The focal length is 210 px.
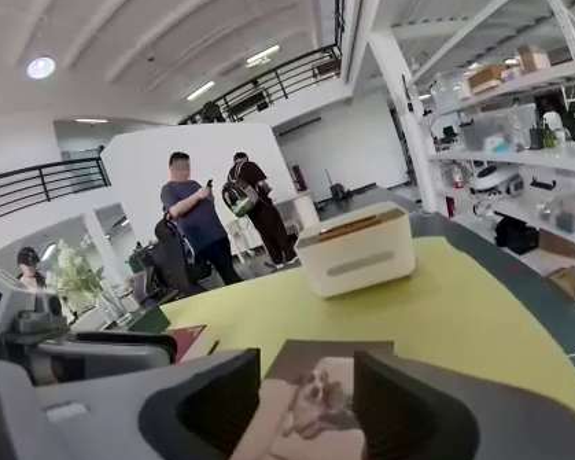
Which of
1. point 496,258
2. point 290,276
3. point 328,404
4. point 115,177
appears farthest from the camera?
point 115,177

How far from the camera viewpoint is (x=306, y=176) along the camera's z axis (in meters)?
5.94

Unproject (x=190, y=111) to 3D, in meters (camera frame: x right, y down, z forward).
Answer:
(-3.885, -4.712, 7.452)

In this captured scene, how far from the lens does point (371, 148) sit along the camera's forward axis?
5.35m

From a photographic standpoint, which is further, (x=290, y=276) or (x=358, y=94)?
(x=358, y=94)

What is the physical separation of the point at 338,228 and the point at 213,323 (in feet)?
1.32

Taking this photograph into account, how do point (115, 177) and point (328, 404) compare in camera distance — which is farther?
point (115, 177)

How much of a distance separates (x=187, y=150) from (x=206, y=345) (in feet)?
13.24

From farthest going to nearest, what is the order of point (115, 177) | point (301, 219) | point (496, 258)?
point (115, 177), point (301, 219), point (496, 258)

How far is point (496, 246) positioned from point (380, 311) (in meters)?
1.76

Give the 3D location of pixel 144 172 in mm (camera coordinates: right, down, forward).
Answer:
(-2962, -1235, 3878)

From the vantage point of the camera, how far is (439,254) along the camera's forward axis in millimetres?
374

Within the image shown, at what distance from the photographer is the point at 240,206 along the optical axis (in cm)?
221.9

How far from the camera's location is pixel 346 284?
0.36 metres

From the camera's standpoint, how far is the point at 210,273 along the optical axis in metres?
3.76

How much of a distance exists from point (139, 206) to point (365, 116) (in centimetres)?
600.0

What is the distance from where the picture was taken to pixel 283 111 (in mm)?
4425

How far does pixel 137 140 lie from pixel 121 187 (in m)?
1.15

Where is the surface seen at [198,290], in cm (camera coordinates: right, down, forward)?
(-70.1, 45.8, 151.7)

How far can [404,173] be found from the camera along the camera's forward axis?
5.37 m

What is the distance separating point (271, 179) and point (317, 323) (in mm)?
3397

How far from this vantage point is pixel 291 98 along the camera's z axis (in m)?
4.29

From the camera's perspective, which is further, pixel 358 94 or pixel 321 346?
pixel 358 94
